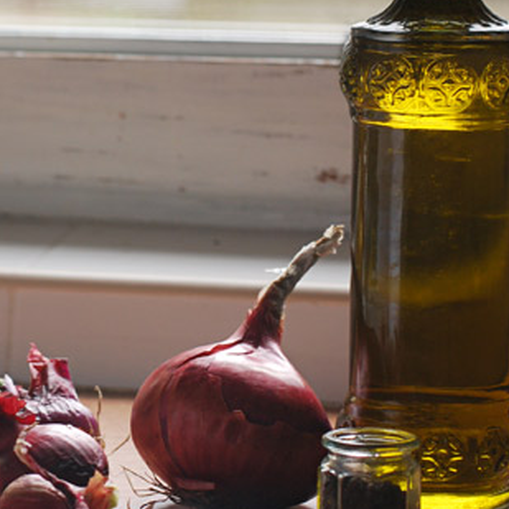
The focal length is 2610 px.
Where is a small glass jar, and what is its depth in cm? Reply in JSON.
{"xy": [369, 499], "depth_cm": 94.3}
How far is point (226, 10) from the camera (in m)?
1.364
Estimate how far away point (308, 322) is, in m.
1.208
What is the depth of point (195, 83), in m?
1.340
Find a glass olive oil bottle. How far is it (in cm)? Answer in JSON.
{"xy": [440, 180], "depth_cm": 100.6}
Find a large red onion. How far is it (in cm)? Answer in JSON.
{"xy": [236, 410], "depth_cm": 99.4}
